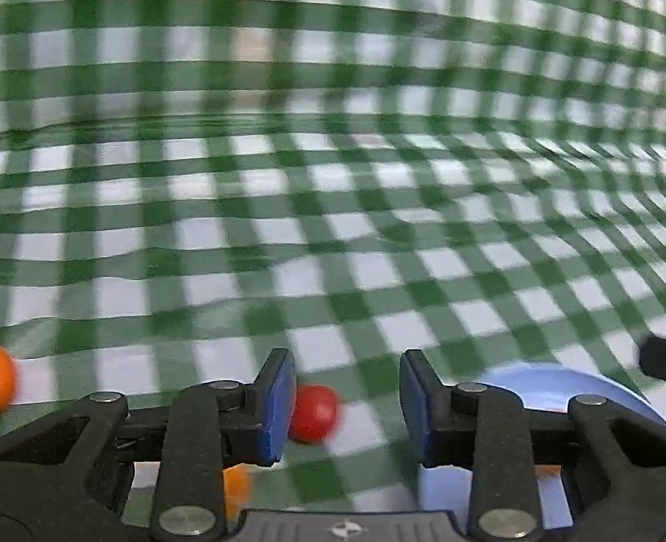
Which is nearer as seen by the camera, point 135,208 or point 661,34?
point 135,208

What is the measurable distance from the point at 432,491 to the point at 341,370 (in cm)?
10.8

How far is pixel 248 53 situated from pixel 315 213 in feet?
0.553

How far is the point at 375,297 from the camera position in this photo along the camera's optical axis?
39.3 centimetres

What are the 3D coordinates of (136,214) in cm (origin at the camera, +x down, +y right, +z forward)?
(-4.3, -15.4, 40.6)

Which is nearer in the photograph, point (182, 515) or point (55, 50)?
point (182, 515)

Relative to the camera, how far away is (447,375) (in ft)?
1.152

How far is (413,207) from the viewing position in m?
0.475

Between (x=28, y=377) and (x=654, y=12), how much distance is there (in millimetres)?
819

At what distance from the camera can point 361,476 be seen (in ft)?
0.963

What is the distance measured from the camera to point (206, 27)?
0.446m

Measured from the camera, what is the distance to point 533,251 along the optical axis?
0.465 meters

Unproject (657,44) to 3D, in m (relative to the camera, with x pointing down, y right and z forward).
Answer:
(-0.314, 0.461, 0.622)

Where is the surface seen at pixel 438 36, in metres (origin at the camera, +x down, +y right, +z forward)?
(-0.246, 0.110, 0.530)

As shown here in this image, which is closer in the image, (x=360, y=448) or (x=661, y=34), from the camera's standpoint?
(x=360, y=448)

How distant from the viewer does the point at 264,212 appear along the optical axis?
438mm

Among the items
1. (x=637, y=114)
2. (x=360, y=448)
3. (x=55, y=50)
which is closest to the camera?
(x=360, y=448)

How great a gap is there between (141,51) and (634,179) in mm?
587

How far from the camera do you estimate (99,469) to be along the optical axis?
0.243 feet

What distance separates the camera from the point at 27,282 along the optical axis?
32.9 centimetres

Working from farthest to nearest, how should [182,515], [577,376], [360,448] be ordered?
[577,376] > [360,448] > [182,515]

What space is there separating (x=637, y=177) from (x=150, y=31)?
0.590 meters

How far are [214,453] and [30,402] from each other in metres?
0.254
